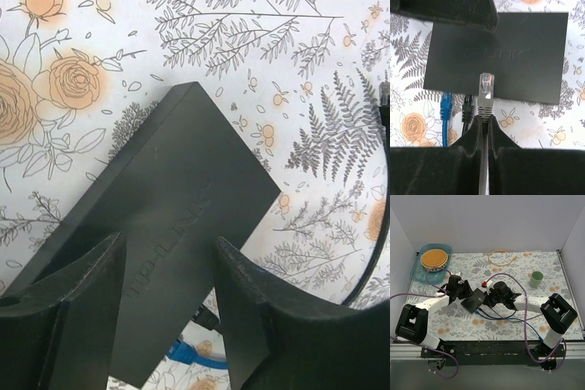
the free plug located at (x=387, y=91) lateral offset from jaws	Right by 19.3 cm.
